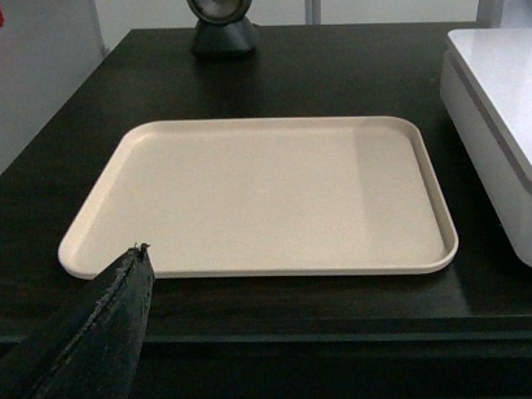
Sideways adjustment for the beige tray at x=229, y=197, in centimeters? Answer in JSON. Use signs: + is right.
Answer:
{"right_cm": -8.0}
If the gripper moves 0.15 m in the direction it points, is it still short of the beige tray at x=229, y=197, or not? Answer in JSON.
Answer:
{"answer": true}
